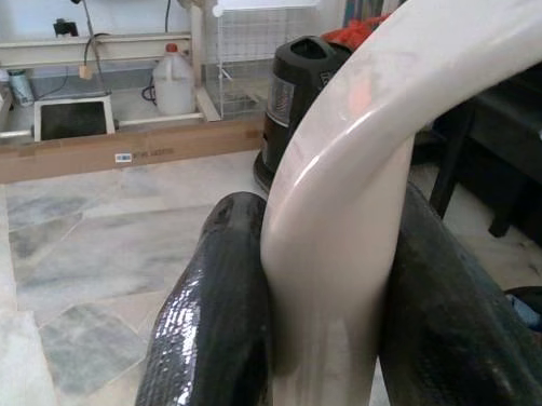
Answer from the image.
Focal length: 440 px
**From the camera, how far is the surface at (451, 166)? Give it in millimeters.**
920

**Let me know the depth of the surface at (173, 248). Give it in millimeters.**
1072

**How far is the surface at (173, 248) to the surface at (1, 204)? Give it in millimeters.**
522

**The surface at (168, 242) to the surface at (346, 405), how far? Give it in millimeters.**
1043

